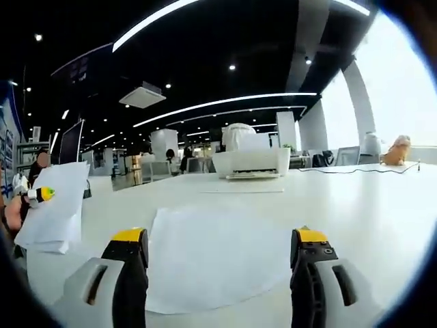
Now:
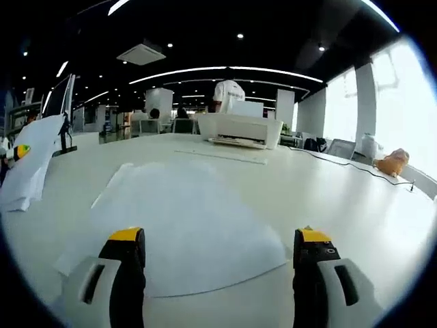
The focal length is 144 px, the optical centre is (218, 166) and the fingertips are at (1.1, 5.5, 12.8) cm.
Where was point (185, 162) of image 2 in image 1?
[213, 201]
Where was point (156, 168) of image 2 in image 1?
[192, 210]
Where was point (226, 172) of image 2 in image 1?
[251, 205]
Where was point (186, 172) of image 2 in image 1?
[220, 211]
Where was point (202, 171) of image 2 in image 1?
[231, 207]
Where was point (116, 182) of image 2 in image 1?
[159, 227]
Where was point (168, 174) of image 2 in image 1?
[206, 214]
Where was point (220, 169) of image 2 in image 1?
[247, 203]
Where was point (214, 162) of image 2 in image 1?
[240, 198]
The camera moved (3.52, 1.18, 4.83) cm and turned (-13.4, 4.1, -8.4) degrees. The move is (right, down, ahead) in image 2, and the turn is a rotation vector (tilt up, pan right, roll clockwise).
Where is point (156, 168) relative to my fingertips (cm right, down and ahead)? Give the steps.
Match in image 1: (192, 210)
Lens distortion: too large to triangulate
Estimated depth ≈ 28.8 cm
Right of the camera ≈ -13.3 cm
Down from the camera ≈ 0.5 cm
From the fingertips = (right, down, depth) − fingertips = (-13.3, 0.5, 28.8) − (1.1, 5.5, 12.8) = (-14.4, -5.0, 16.0) cm
Between the fingers? no
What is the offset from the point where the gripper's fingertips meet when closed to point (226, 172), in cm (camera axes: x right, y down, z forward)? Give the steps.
Match in image 1: (251, 205)
Lens distortion: too large to triangulate
Estimated depth ≈ 30.4 cm
Right of the camera ≈ 1.6 cm
Down from the camera ≈ 1.4 cm
From the fingertips = (right, down, depth) − fingertips = (1.6, 1.4, 30.4) − (1.1, 5.5, 12.8) = (0.5, -4.1, 17.6) cm
Between the fingers? no
